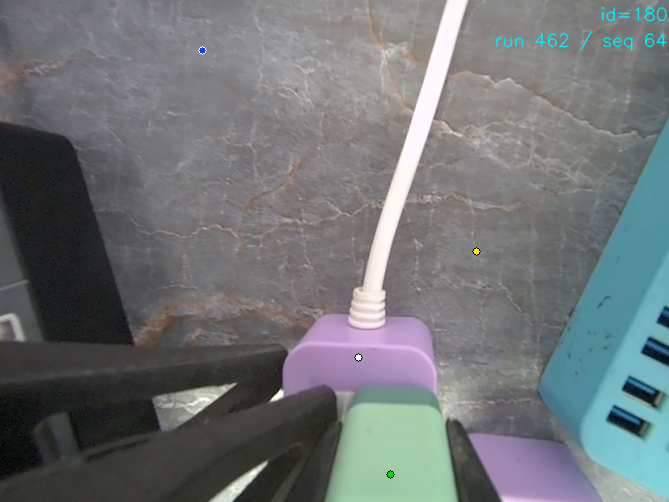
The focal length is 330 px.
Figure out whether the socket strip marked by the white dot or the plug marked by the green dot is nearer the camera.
the plug

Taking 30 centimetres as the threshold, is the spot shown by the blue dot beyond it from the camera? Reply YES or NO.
NO

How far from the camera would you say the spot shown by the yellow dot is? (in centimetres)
12.2 centimetres

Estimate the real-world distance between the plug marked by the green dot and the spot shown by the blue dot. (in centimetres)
15.1 centimetres

